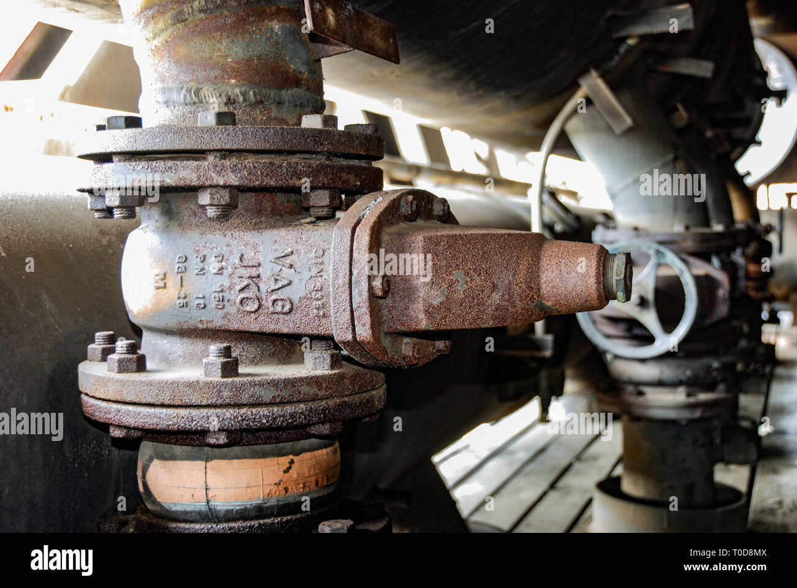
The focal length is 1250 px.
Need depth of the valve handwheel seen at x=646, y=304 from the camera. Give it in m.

2.15 metres

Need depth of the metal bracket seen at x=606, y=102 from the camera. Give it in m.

2.14 metres

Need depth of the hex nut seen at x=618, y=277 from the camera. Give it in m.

1.20 metres

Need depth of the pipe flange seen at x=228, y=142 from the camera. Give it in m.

1.21 metres

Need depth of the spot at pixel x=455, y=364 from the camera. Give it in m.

1.99 metres

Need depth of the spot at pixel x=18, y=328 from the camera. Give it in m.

1.33 metres

